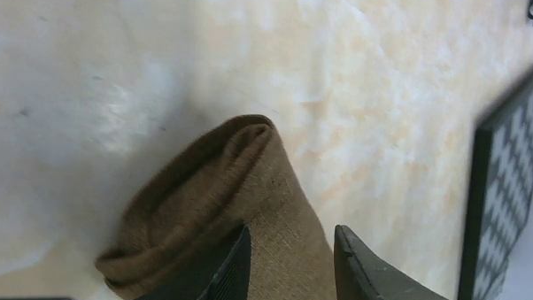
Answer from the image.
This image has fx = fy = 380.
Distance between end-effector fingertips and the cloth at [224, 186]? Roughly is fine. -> 3 centimeters.
